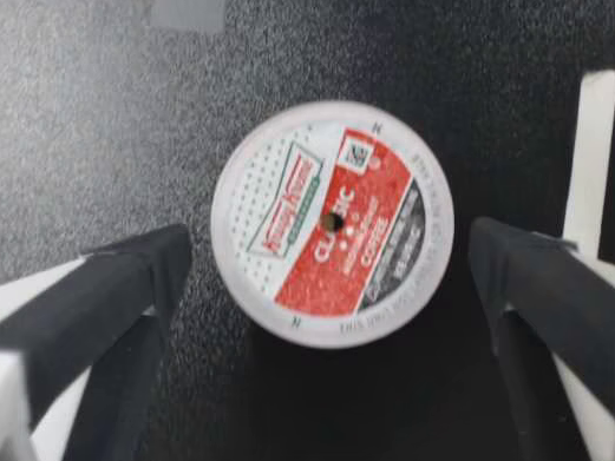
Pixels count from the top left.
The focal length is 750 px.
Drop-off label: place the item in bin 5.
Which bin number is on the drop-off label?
The label says bin 5.
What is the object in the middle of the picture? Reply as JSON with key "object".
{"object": "coffee capsule"}
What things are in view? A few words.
Coffee pod, two gripper fingers, dark speckled surface, pale strip
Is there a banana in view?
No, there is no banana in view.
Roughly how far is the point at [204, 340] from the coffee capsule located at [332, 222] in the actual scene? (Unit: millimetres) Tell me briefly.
56 millimeters or so.
